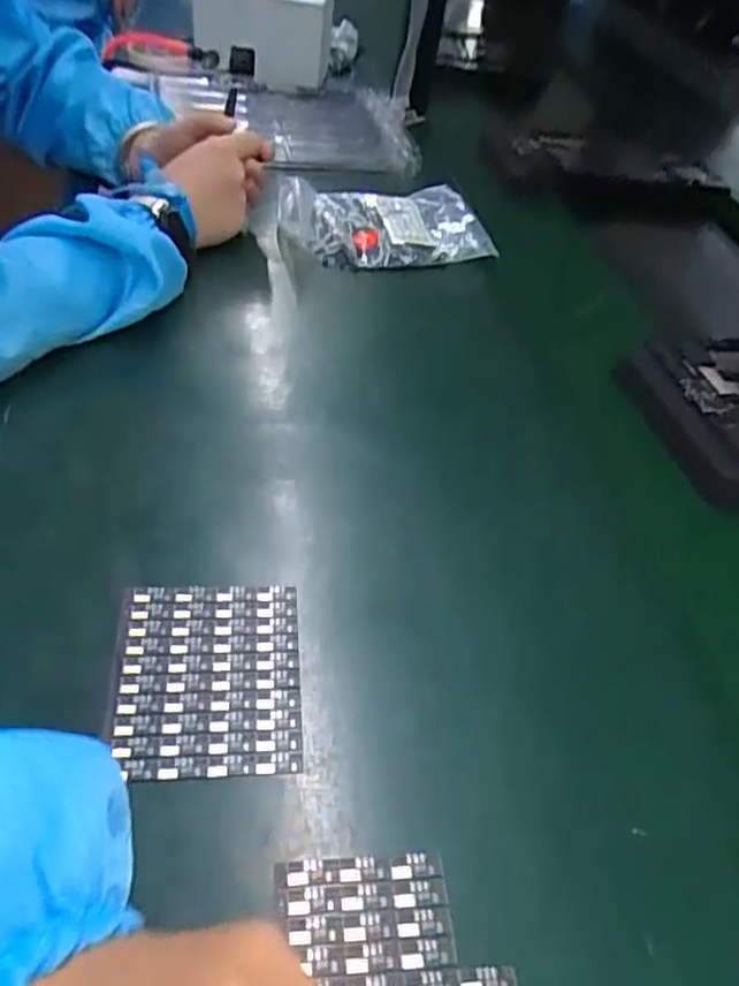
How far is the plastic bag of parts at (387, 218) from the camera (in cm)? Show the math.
Edge pixels: (278, 226), (490, 237)
Actual span: about 19.1 cm
Apparent span = sqrt((490 - 278)^2 + (237 - 226)^2) = 212 px
Focal length: about 770 px
Distance from the camera = focal length * actual span / apparent span = 770 * 19.1 / 212 = 69.4 cm
